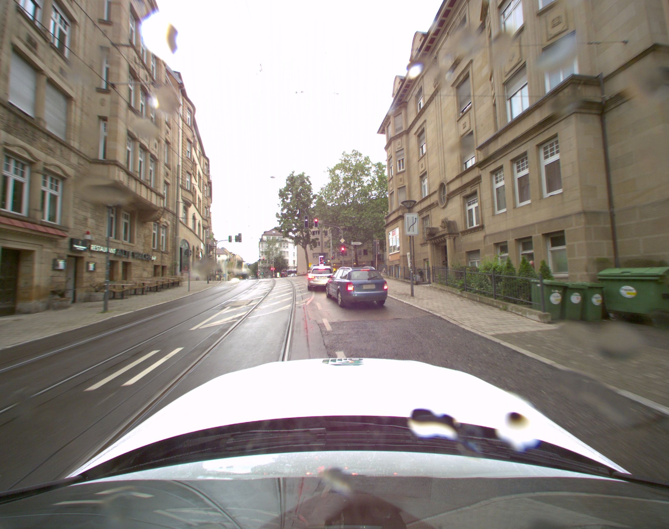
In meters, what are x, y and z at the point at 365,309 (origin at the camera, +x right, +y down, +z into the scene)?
(0.91, 1.58, 8.62)

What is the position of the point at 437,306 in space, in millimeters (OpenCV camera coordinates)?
(3374, 1471, 8567)

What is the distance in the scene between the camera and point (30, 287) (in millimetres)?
9111

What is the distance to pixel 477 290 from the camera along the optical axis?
32.4 feet

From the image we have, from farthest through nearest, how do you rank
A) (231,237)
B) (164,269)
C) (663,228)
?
(231,237)
(164,269)
(663,228)

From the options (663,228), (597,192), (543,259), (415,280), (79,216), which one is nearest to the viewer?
(663,228)

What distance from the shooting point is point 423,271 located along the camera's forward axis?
19372 millimetres

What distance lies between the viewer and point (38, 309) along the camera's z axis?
923 centimetres

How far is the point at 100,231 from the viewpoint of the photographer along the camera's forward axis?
12592mm

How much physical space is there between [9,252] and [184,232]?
1747 cm

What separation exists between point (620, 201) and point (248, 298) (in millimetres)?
14163

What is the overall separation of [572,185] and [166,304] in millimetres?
16361

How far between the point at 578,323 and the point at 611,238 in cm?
355

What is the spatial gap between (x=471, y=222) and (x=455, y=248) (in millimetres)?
1704

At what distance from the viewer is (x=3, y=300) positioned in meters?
8.37

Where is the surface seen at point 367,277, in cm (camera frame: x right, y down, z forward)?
(98, 49, 879)

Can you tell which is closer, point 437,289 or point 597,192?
point 597,192

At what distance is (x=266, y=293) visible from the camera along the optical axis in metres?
14.3

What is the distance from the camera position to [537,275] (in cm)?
777

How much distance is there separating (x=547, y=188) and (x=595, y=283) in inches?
148

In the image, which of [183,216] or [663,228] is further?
[183,216]

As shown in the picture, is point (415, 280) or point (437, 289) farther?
point (415, 280)

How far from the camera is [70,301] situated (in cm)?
987
